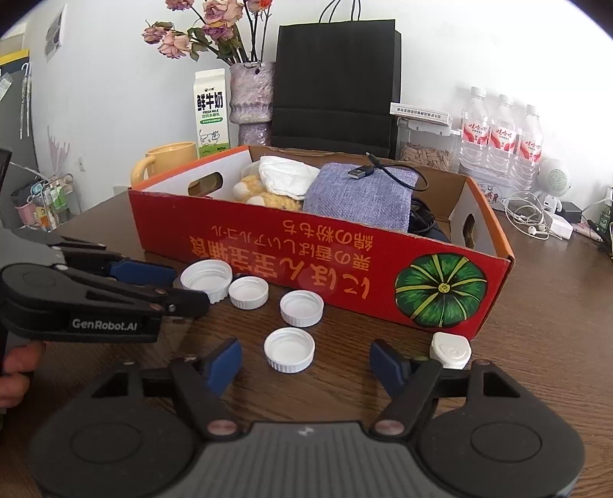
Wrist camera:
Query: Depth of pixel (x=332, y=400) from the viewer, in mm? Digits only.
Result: 145
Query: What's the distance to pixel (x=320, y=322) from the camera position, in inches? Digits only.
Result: 7.7
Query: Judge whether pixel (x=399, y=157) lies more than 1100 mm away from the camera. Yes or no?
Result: No
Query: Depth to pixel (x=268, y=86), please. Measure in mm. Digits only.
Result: 510
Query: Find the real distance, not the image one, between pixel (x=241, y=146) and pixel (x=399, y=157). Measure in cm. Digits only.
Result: 28.9
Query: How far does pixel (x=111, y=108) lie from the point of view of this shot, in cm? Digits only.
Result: 84.7
